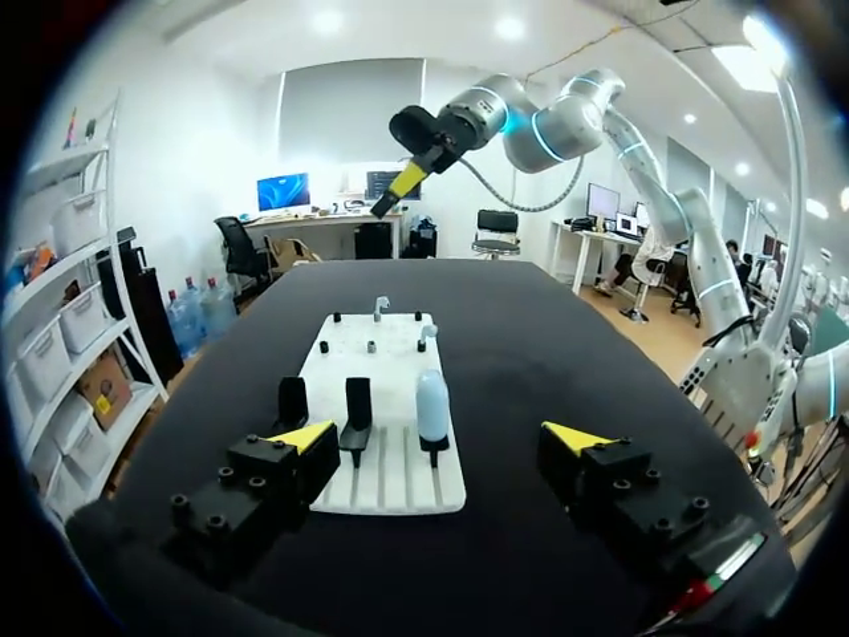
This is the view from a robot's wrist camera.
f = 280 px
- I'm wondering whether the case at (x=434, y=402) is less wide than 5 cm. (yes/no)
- Yes.
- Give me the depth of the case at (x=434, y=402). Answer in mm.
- 183 mm.
